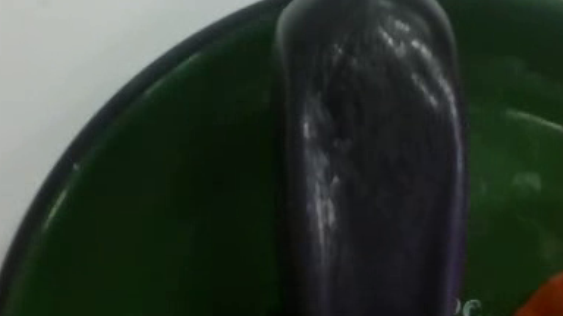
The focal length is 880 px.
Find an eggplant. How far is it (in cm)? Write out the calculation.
Pixel: (374, 211)
Endpoints: (288, 227), (467, 215)
Span in the image = √((467 - 288)² + (227 - 215)²) = 179 px
Actual span ≈ 3.2 cm
Depth = focal length × actual span / span in the image = 880 × 3.2 / 179 = 15.7 cm
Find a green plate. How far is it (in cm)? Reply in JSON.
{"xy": [125, 284], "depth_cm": 23.8}
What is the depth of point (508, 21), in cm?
23.3
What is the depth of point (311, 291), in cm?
15.5
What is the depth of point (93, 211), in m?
0.234
